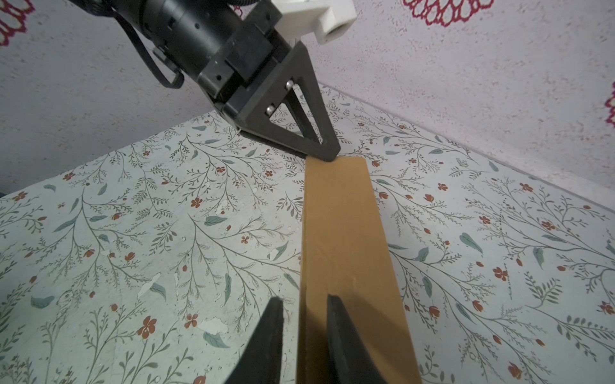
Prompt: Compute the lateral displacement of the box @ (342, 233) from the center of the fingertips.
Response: Estimate: 2.3 cm to the right.

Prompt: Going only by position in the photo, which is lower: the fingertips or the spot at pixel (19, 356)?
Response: In the photo, the spot at pixel (19, 356) appears lower than the fingertips.

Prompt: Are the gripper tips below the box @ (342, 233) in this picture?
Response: Yep.

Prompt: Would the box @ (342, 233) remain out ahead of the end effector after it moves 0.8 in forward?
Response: yep

